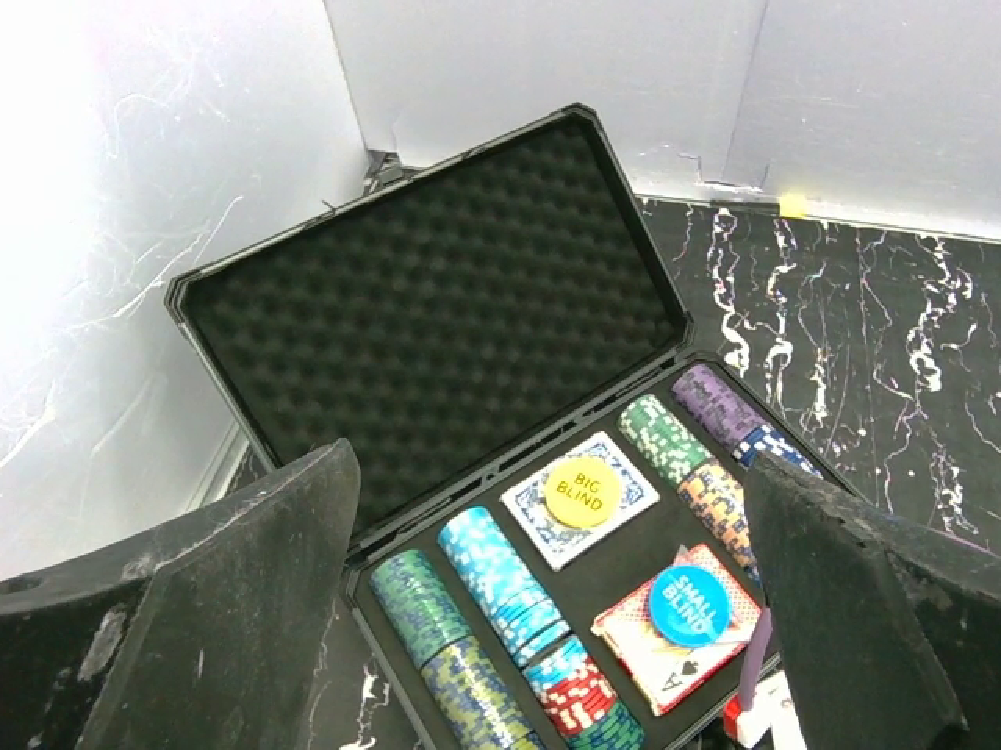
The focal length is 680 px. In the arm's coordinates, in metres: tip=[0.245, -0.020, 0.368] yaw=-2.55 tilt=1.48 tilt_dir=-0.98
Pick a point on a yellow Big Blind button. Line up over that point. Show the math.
Yellow Big Blind button: at (581, 491)
Where the gripper would land: (547, 700)
Offset right in the picture ≈ 0.021 m
Offset up in the picture ≈ 0.128 m
Picture right, in the arm's axes = (cos(yaw), sin(yaw)) = (cos(-2.55), sin(-2.55)) = (-0.830, -0.558)
Picture up, in the arm's axes = (-sin(yaw), cos(yaw)) = (0.558, -0.830)
Move = offset right * picture right + offset up * picture up = 0.021 * (-0.830, -0.558) + 0.128 * (0.558, -0.830) = (0.054, -0.118) m
New position = tip + move = (0.245, -0.020) + (0.054, -0.118) = (0.299, -0.138) m
Distance to move = sqrt(0.054^2 + (-0.118)^2) = 0.130 m
Lined up to begin with (within 0.02 m)? 0.130 >= 0.02, so no
